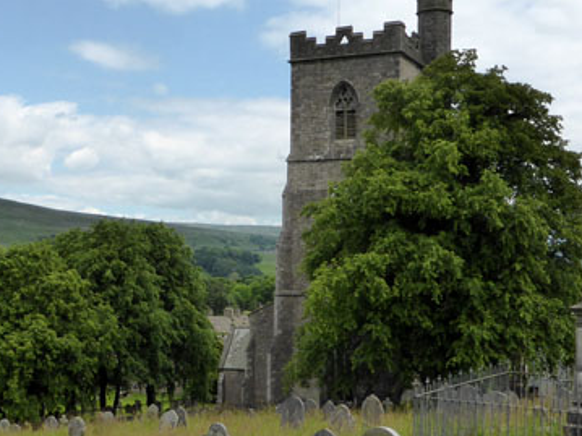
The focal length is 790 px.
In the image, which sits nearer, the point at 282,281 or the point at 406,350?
the point at 406,350

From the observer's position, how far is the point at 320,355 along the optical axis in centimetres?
2293

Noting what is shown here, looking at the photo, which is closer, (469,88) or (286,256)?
(469,88)

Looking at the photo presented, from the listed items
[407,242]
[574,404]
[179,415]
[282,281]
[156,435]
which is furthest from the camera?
[282,281]

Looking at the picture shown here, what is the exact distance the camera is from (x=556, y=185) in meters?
22.7

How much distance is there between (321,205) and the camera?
22.8 metres

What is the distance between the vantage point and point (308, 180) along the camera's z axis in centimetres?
3254

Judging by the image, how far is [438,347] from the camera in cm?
2113

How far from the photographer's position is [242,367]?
39.5m

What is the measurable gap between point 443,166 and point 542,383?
23.4ft

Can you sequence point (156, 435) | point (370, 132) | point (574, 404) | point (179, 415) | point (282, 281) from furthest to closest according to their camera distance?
1. point (282, 281)
2. point (370, 132)
3. point (179, 415)
4. point (156, 435)
5. point (574, 404)

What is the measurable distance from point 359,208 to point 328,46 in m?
13.0

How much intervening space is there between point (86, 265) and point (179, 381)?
24.6ft

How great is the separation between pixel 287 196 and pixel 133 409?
10.7m

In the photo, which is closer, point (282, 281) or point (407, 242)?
point (407, 242)

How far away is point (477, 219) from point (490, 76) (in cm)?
422

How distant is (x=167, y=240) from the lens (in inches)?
1442

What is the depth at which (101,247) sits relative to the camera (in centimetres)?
3443

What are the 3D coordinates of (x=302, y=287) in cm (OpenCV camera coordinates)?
(41, 278, 3158)

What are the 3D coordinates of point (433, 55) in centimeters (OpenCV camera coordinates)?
(572, -656, 3357)

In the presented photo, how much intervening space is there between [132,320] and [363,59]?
46.9 ft

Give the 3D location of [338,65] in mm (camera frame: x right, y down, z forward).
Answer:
(1804, -6048, 32481)

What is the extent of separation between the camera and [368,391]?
2549 cm
